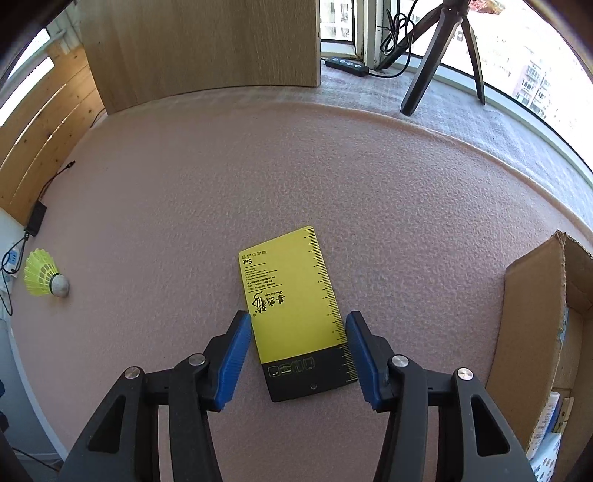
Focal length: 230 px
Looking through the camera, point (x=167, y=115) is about 0.255m away.
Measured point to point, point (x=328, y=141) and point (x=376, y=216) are 0.086m apart.
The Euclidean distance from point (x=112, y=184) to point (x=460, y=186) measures 0.387m.
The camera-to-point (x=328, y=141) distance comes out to 0.184m.
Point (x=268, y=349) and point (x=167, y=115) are 0.350m apart.
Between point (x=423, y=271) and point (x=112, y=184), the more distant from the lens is point (x=112, y=184).
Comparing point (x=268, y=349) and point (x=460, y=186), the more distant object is point (x=460, y=186).
